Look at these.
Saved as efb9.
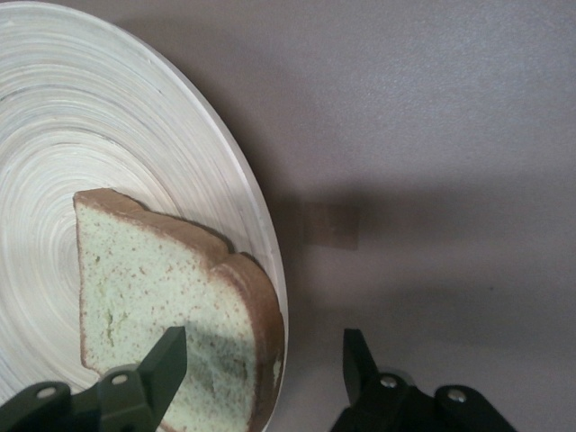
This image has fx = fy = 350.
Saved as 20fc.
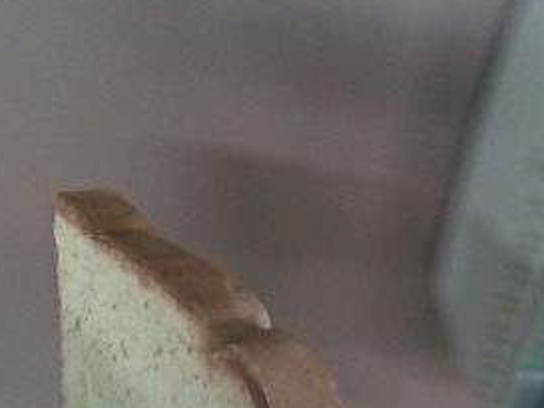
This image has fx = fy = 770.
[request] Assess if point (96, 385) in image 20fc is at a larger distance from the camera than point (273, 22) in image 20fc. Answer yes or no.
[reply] No
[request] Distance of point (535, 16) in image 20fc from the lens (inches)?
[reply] 13.7
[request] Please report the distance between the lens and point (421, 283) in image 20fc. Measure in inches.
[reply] 17.6
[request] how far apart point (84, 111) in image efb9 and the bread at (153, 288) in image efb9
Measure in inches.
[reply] 4.3
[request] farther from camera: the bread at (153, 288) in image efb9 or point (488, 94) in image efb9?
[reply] bread at (153, 288) in image efb9
